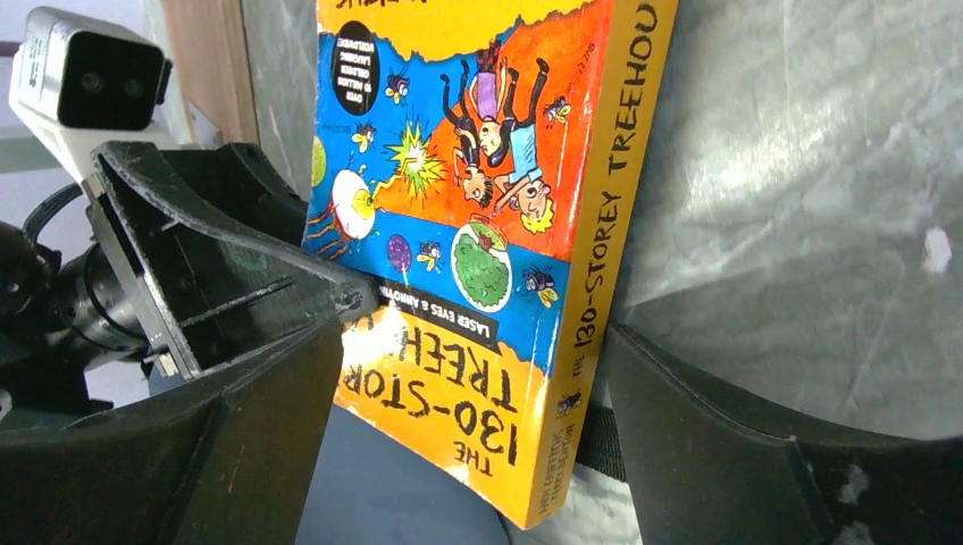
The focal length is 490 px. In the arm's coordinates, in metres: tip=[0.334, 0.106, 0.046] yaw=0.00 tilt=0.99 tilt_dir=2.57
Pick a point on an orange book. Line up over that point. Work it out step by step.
Orange book: at (486, 97)
Spot straight below the gripper: (488, 325)
Error right in the picture ~ -0.007 m
Error up in the picture ~ 0.066 m
Picture right, in the arm's axes = (cos(yaw), sin(yaw)) = (cos(0.00), sin(0.00)) = (1.000, 0.000)
Picture up, in the arm's axes = (-sin(yaw), cos(yaw)) = (0.000, 1.000)
Move = error right * picture right + error up * picture up = -0.007 * (1.000, 0.000) + 0.066 * (0.000, 1.000) = (-0.007, 0.066) m
New position = tip + move = (0.334, 0.106) + (-0.007, 0.066) = (0.327, 0.172) m
Length of the move = sqrt((-0.007)**2 + 0.066**2) = 0.066 m
Lined up already (within 0.02 m)? 0.066 >= 0.02, so no
